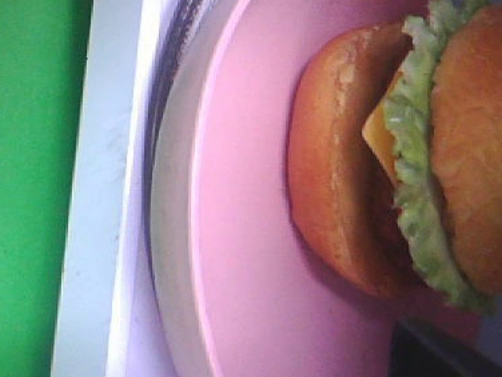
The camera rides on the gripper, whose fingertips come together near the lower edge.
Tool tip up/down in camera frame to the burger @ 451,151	Up
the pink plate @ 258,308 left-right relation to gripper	Right
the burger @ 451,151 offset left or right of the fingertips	Right: 0.094 metres
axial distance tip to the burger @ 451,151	0.096 metres
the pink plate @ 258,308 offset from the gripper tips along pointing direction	0.111 metres
